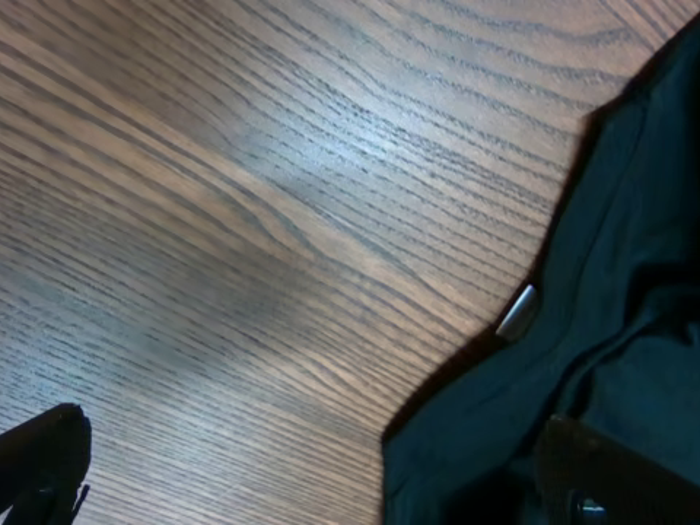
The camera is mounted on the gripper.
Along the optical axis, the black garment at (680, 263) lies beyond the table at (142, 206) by 6.4 centimeters.
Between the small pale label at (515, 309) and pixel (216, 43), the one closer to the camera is pixel (216, 43).
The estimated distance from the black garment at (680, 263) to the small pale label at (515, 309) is 8.2 centimeters.
